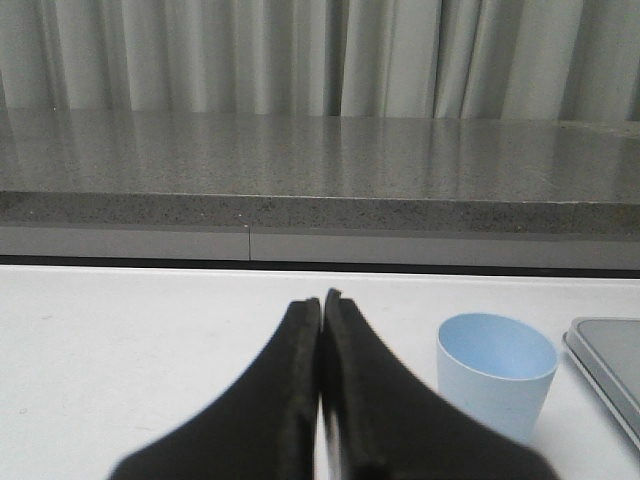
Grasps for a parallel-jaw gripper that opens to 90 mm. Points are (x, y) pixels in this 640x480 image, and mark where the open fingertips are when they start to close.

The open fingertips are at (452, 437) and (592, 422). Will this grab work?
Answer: No

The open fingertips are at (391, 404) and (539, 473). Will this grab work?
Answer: No

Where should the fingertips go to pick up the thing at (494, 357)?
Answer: [[423, 361], [562, 398]]

